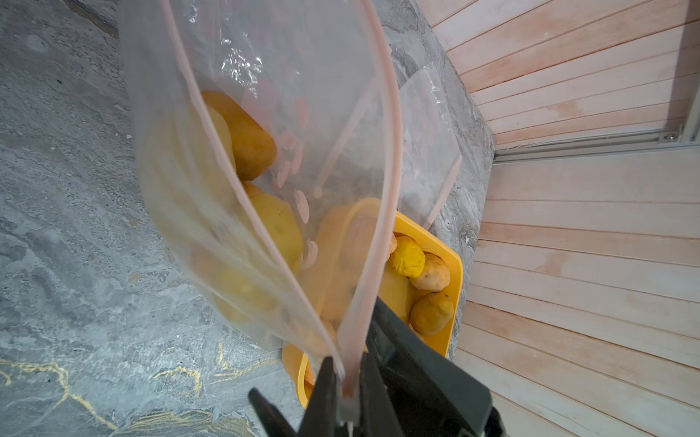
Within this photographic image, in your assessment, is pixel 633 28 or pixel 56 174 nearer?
pixel 56 174

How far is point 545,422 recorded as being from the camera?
585mm

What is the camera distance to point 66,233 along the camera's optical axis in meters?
0.191

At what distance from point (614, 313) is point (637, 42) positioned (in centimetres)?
50.3

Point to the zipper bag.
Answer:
(307, 87)

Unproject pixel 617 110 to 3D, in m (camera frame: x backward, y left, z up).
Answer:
(-0.570, -0.594, 0.226)

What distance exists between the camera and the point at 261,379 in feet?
1.006

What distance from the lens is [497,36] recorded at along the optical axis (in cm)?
48.9

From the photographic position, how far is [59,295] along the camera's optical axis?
191mm

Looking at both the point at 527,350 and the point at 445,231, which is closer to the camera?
the point at 445,231

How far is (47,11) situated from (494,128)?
829mm

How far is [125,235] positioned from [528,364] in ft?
2.731

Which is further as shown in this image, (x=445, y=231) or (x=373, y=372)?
(x=445, y=231)

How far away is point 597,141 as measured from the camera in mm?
649

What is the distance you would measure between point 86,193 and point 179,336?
5.60 inches

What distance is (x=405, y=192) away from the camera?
472 mm

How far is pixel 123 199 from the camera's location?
0.213 metres

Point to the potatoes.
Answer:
(258, 147)

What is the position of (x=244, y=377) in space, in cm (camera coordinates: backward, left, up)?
(-29.1, 12.3, -17.3)
